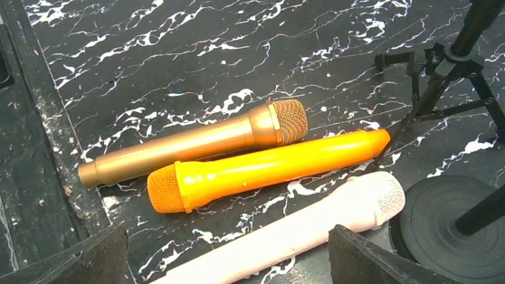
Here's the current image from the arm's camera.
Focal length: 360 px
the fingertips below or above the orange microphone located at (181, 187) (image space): below
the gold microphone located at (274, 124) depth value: 0.337 m
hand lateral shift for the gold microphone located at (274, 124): 0.044 m to the right
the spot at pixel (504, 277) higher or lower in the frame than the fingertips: lower
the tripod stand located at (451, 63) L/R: right
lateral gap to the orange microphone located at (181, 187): 0.041 m to the left
